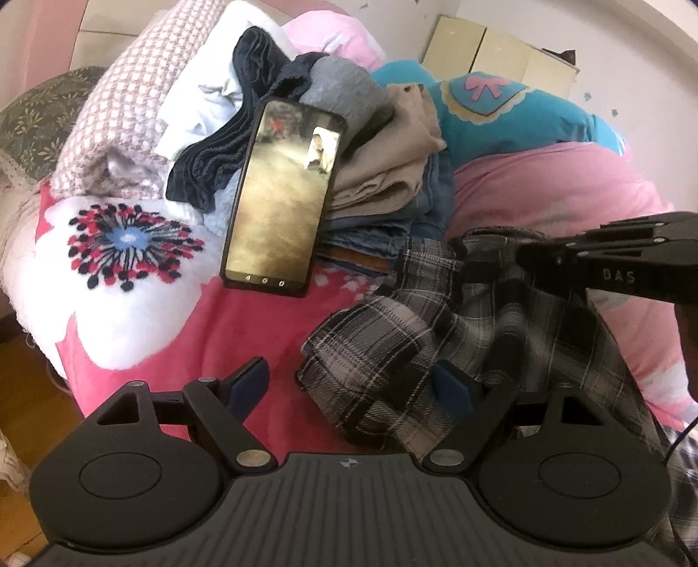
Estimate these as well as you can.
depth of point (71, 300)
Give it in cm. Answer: Roughly 17.1 cm.
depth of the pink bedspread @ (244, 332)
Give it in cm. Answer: Roughly 20.4 cm.
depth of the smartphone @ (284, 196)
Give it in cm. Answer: Roughly 25.2 cm.
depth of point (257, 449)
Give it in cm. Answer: Roughly 6.6 cm.
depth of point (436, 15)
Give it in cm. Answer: Roughly 161.9 cm.
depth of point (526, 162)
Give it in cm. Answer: Roughly 32.2 cm.
